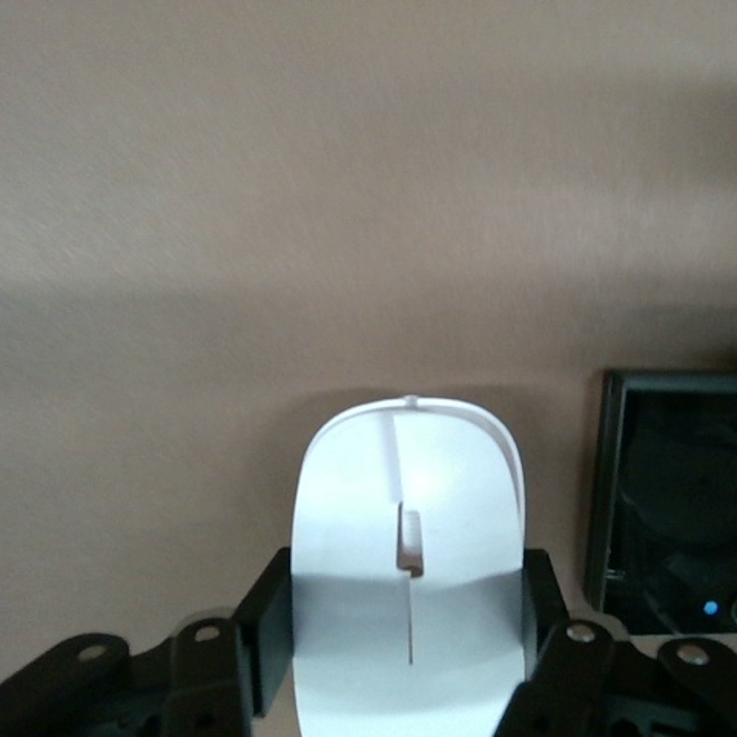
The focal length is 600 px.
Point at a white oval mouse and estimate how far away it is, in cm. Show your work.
Location: (407, 541)
Opposite edges: (292, 566), (521, 566)
Size in the image = 521 − 292 = 229 px
Real size ≈ 5.5 cm
Depth = focal length × real size ÷ size in the image = 600 × 5.5 ÷ 229 = 14.4 cm
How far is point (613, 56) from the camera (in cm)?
16.8
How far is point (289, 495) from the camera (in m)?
0.182
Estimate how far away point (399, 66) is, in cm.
16.4
